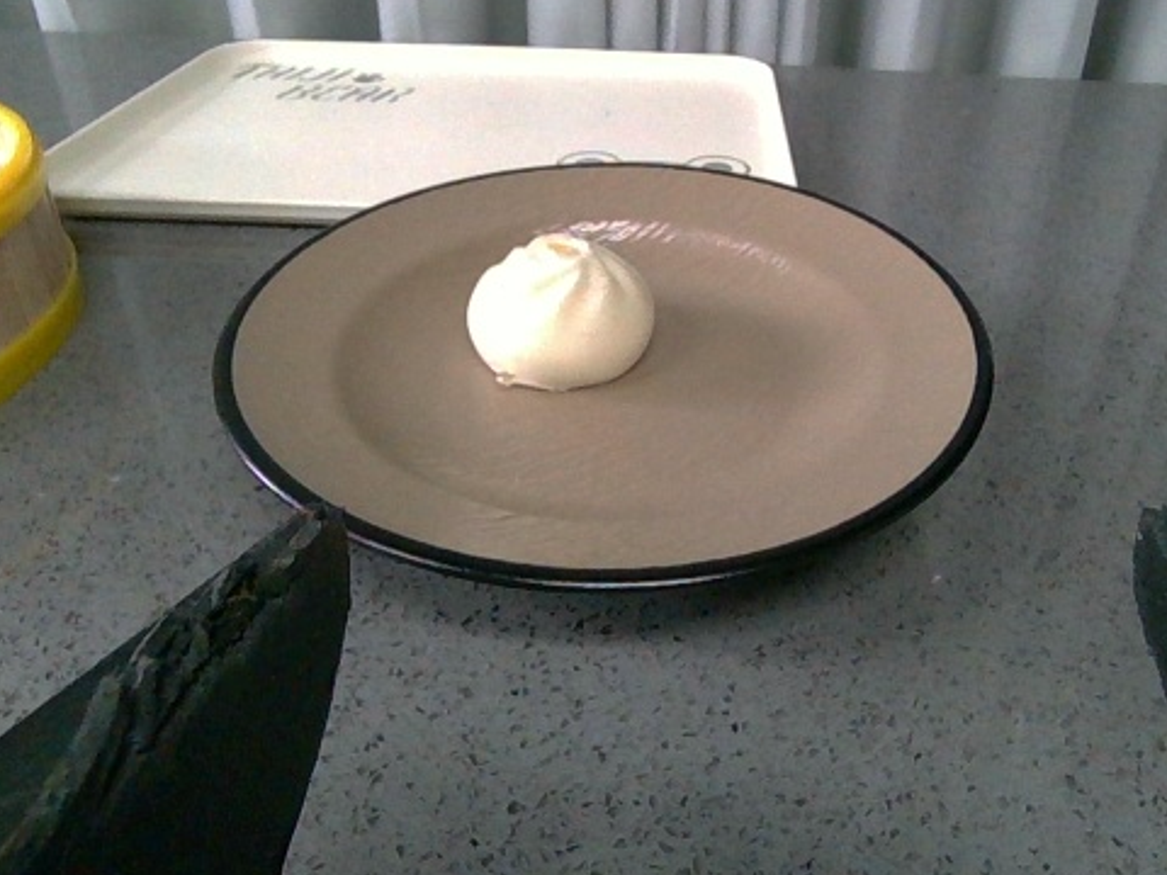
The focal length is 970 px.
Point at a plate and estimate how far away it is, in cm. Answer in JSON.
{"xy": [805, 392], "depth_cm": 30.0}
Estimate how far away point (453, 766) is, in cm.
21.4
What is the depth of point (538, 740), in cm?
22.0
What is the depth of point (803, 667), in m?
0.24
